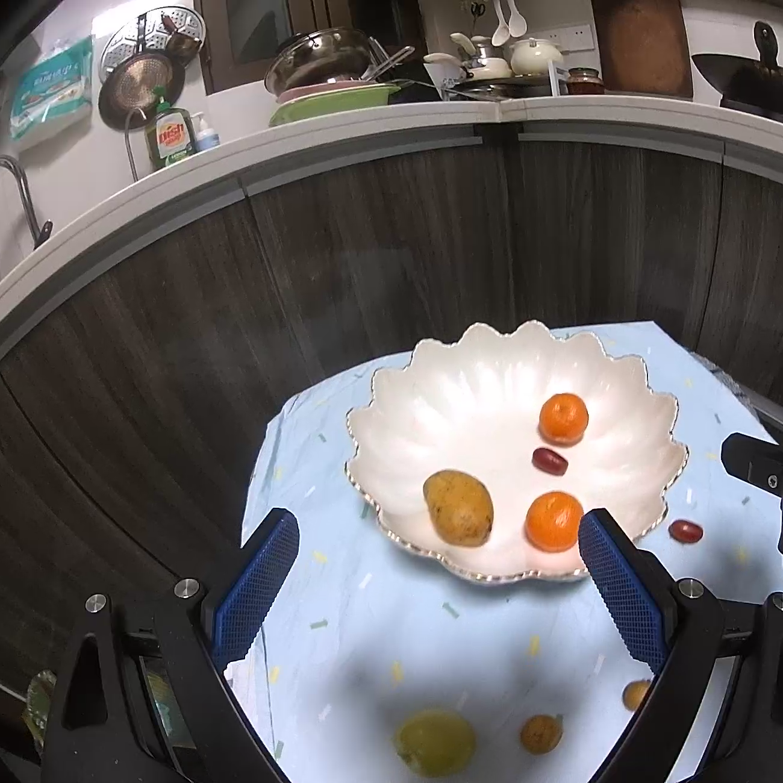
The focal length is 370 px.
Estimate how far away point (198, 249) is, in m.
0.333
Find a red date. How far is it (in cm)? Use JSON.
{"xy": [549, 461], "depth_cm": 30.8}
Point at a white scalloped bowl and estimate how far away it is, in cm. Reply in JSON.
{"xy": [479, 386], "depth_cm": 39.3}
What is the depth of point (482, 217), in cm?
58.2
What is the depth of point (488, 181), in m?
0.553
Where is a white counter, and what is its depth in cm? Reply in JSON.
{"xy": [323, 139], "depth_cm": 34.3}
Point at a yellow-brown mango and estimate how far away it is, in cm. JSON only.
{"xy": [458, 508], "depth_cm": 25.9}
